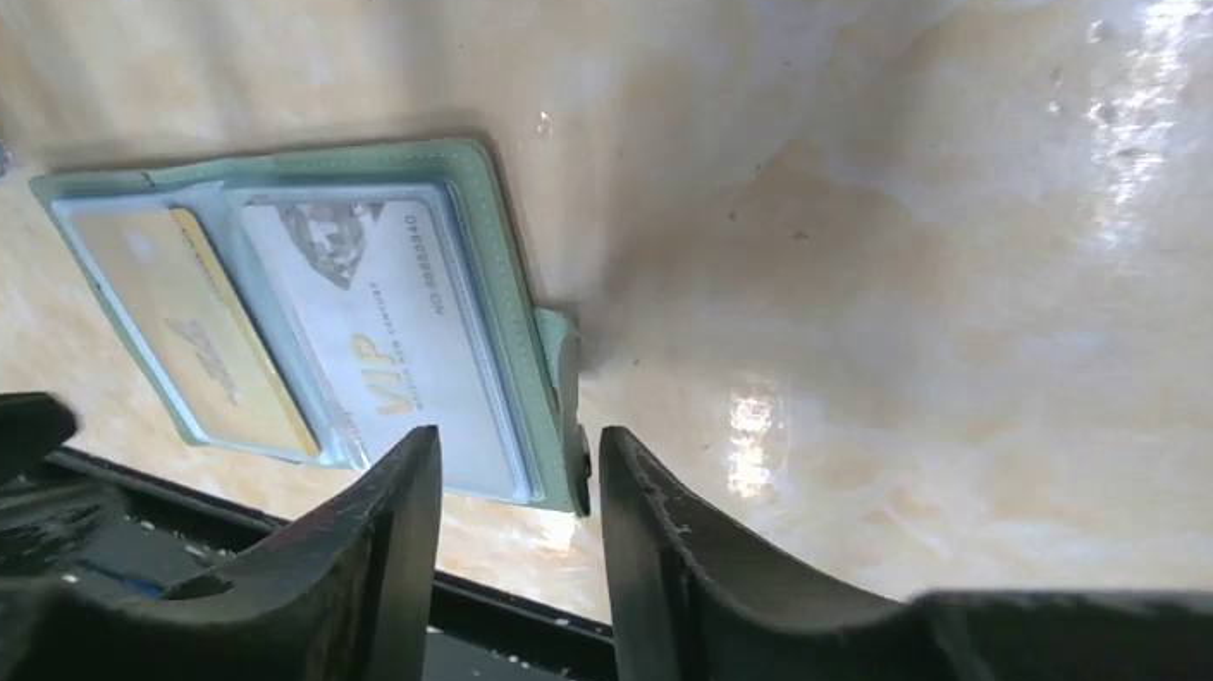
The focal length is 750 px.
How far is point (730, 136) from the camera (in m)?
0.128
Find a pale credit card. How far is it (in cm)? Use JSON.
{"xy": [350, 255], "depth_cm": 17.2}
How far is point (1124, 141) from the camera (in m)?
0.104
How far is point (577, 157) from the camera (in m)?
0.142
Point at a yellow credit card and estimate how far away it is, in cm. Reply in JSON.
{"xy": [147, 245], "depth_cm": 20.3}
